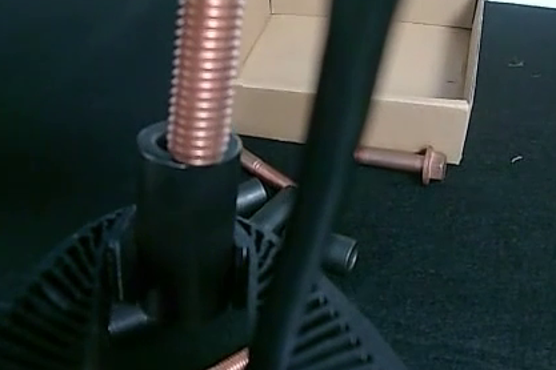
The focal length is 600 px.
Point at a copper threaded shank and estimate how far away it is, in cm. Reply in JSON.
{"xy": [210, 9], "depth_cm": 9.5}
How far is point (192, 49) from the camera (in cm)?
9.8
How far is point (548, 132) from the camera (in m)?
0.33
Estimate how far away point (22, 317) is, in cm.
9.0
